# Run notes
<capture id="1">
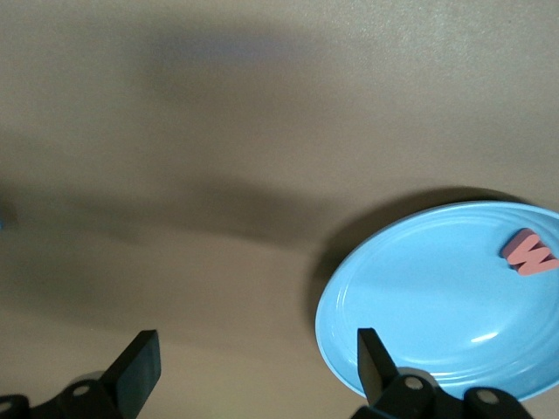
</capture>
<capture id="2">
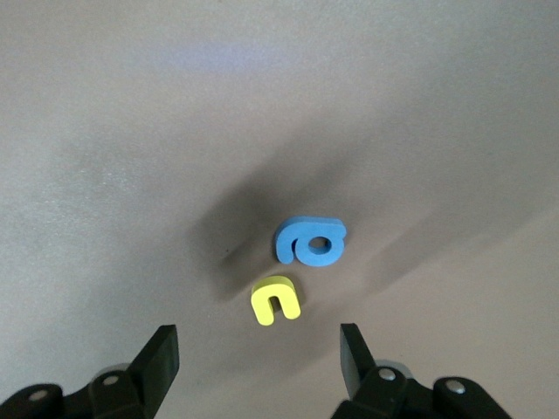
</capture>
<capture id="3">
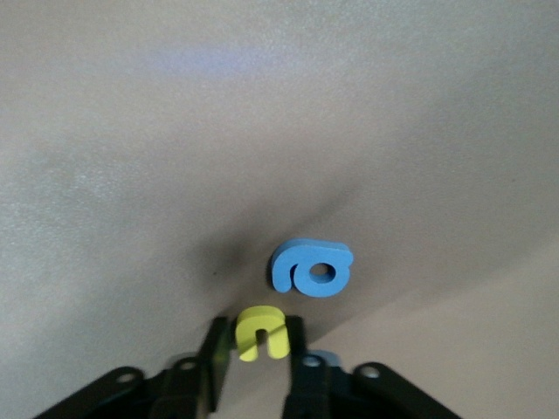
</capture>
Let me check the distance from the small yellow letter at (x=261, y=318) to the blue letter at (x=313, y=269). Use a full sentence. The vector from the small yellow letter at (x=261, y=318) to the blue letter at (x=313, y=269) has a length of 3.1 centimetres.
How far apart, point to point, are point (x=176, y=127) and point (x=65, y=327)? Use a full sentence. Point (x=176, y=127) and point (x=65, y=327) are 10.5 centimetres apart.
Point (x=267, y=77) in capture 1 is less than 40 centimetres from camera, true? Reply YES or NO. YES
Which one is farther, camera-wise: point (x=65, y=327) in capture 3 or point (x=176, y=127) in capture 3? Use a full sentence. In terms of distance to the camera, between point (x=65, y=327) in capture 3 and point (x=176, y=127) in capture 3 the larger belongs to point (x=65, y=327) in capture 3.
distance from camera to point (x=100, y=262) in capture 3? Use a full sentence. Judging by eye, point (x=100, y=262) in capture 3 is 14.3 centimetres from the camera.
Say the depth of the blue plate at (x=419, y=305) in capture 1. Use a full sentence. Judging by eye, the blue plate at (x=419, y=305) in capture 1 is 25.3 centimetres from the camera.
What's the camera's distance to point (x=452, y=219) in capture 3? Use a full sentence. Point (x=452, y=219) in capture 3 has a depth from the camera of 14.8 centimetres.
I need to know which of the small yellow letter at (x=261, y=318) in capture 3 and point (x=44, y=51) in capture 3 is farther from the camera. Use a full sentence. Given the small yellow letter at (x=261, y=318) in capture 3 and point (x=44, y=51) in capture 3, the farther one from the lens is the small yellow letter at (x=261, y=318) in capture 3.
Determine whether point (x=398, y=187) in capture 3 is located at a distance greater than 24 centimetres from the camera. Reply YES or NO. NO
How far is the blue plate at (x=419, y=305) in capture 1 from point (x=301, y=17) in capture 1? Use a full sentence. Going straight from the blue plate at (x=419, y=305) in capture 1 to point (x=301, y=17) in capture 1 covers 21.2 centimetres.
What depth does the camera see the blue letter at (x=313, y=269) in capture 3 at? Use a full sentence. Relative to the camera, the blue letter at (x=313, y=269) in capture 3 sits at a depth of 14.8 centimetres.
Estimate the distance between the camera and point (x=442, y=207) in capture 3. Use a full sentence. The z-distance from the camera to point (x=442, y=207) in capture 3 is 14.6 centimetres.
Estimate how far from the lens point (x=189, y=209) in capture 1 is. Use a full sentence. The depth of point (x=189, y=209) in capture 1 is 23.4 centimetres.
